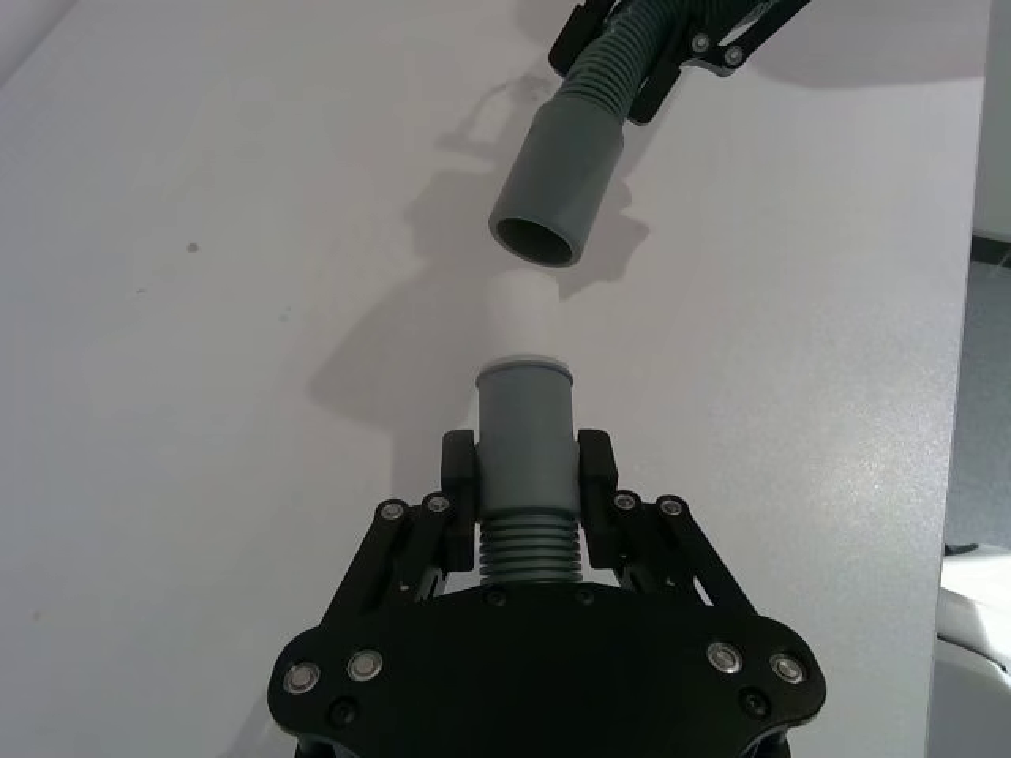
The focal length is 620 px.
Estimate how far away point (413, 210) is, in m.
0.291
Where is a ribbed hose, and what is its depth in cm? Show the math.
Position in the image: (525, 545)
Opposite edges: (481, 549), (579, 545)
Apparent span = √((579 − 481)² + (549 − 545)²) = 98 px
True span ≈ 2.3 cm
Distance from the camera = focal length × true span ÷ apparent span = 620 × 2.3 ÷ 98 = 14.6 cm
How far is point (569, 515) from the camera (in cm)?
14.9
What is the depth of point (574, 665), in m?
0.095
